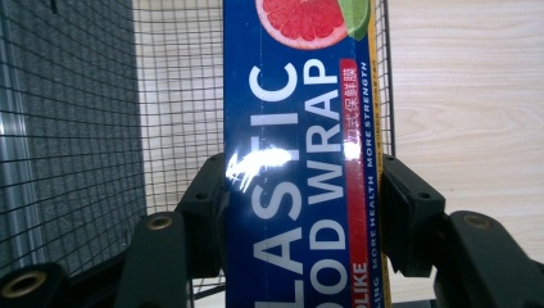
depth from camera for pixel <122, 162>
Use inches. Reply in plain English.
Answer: In this image, the depth of pixel <122, 162> is roughly 39.8 in.
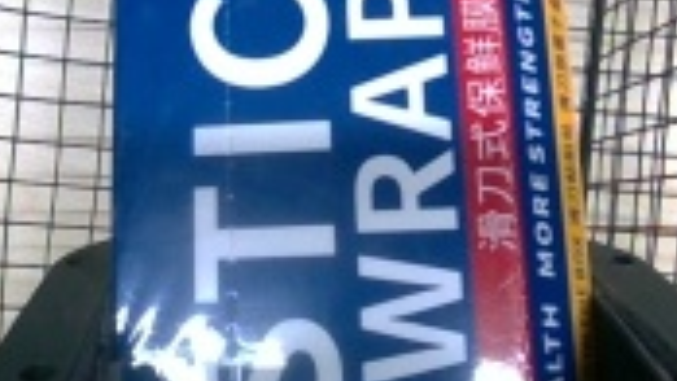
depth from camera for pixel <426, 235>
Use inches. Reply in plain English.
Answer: In this image, the depth of pixel <426, 235> is roughly 3.2 in.
